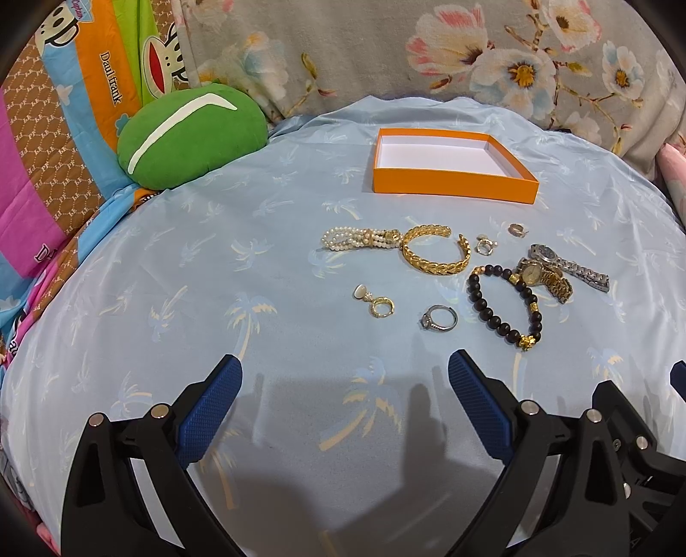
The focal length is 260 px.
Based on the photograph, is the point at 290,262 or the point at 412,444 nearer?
the point at 412,444

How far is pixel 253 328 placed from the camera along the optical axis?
17.2 centimetres

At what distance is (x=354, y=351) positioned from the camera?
0.152 m

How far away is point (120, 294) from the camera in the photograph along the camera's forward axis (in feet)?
0.706

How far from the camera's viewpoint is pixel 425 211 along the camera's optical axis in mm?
258

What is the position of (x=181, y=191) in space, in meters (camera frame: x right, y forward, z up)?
(-0.297, 0.400, 0.160)

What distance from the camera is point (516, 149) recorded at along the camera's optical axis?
0.370 metres

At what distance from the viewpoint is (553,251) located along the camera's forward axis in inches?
7.36

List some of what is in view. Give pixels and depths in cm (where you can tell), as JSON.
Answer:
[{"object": "empty orange box", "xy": [454, 185], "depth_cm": 26.8}, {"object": "black bead bracelet", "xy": [506, 306]}, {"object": "silver ring", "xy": [439, 319]}, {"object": "green cushion", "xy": [192, 135], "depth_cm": 41.8}, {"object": "pearl bracelet", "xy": [356, 240]}, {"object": "gold bangle", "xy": [433, 254]}]

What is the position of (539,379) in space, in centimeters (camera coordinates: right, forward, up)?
(11.8, 11.7, -6.1)

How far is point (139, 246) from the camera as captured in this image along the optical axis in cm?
28.4

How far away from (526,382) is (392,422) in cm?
8.3

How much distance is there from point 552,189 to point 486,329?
0.992 ft

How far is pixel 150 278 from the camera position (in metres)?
0.228

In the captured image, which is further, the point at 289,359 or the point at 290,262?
the point at 290,262

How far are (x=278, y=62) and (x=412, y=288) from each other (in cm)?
59.7

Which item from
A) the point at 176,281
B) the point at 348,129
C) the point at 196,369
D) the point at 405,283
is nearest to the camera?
the point at 196,369

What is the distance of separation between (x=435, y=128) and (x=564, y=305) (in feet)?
1.398
